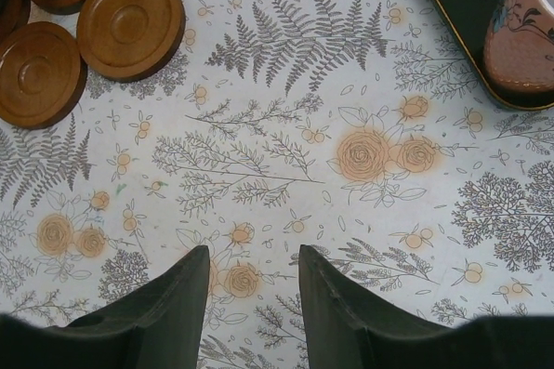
**Does a 20 centimetres forward stroke of the gripper leave the fingertips short of the cup?
(A) No (B) Yes**
(A) No

**Based on the image, should the gripper go left or right to approach the cup?
(A) right (B) left**
(A) right

**Quick check: if the gripper pushes 40 centimetres straight ahead, do the fingertips go beyond the brown coaster at (x=131, y=19)?
(A) Yes (B) No**
(A) Yes

